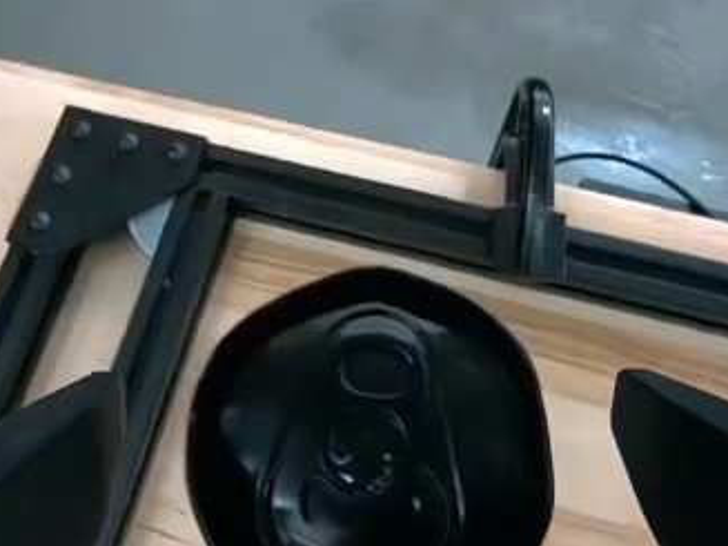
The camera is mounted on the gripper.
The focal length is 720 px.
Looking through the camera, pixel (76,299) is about 27.9 cm away.
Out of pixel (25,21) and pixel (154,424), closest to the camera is pixel (154,424).
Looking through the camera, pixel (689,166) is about 125.1 cm away.
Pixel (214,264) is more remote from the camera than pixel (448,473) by 17.1 cm.
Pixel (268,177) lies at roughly 28.2 cm from the camera.
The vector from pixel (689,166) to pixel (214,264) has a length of 115.7 cm.
